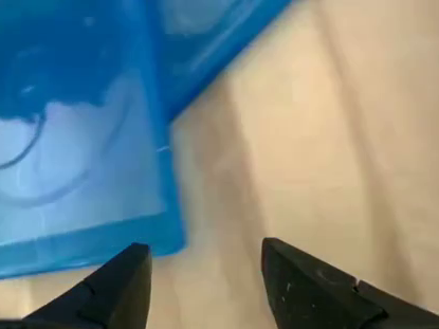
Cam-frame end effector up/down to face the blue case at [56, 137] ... up
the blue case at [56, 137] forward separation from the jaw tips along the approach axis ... 7.2 cm
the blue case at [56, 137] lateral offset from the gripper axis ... left 6.9 cm
